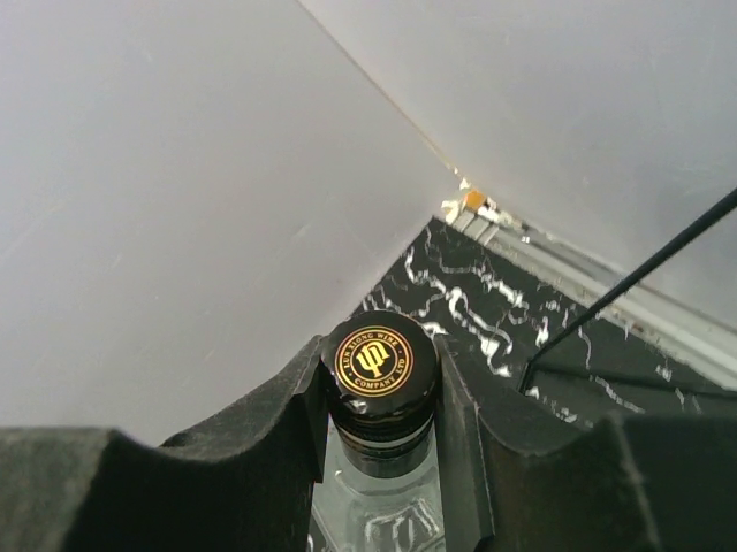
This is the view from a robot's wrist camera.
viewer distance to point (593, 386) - 13.0 inches
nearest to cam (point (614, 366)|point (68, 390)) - Point (614, 366)
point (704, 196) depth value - 7.6 inches
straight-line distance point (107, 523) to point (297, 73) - 18.9 inches
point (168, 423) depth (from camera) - 22.4 inches
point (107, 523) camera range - 1.5 inches
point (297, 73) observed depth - 18.4 inches
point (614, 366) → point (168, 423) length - 18.5 inches
